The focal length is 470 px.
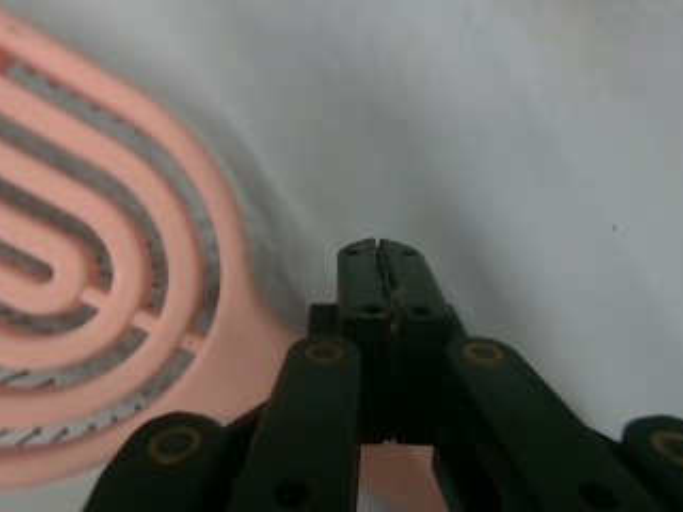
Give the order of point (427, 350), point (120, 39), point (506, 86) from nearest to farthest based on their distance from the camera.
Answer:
1. point (427, 350)
2. point (120, 39)
3. point (506, 86)

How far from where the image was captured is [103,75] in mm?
79

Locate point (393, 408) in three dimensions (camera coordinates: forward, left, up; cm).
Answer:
(7.6, -0.9, -2.5)

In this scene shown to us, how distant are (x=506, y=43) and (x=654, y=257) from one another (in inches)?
3.07

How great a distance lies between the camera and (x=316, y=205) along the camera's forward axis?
0.398ft

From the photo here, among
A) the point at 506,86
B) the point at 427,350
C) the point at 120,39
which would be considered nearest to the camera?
the point at 427,350

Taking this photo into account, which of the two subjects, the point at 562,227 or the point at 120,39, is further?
the point at 562,227

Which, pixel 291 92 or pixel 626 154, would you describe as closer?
pixel 291 92

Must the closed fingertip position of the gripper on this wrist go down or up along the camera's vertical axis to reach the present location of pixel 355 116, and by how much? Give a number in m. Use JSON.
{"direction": "up", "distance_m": 0.044}

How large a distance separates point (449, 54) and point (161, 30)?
78mm

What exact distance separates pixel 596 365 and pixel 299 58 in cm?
12.0

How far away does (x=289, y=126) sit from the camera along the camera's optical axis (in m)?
0.121

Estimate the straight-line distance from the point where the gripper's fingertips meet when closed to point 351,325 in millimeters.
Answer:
39

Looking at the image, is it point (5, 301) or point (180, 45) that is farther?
point (180, 45)

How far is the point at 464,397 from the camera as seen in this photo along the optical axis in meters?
0.064

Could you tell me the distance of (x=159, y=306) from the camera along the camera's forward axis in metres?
0.090

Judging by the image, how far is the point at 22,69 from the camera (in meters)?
0.079

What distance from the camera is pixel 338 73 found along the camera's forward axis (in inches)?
4.92

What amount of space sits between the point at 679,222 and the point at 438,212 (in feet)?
0.261

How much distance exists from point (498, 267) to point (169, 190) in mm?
90

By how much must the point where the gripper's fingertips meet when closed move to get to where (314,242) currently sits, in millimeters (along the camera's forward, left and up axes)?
(8, 13, 10)

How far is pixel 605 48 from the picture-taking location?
144mm

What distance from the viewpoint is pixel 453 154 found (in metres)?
0.130

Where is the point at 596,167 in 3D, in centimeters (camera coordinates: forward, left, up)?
(14.0, -7.6, 2.6)

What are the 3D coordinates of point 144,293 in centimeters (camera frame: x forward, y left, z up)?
(8.5, 3.7, -0.7)

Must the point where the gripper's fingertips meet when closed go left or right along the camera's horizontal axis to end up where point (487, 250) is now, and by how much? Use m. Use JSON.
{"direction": "right", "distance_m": 0.035}
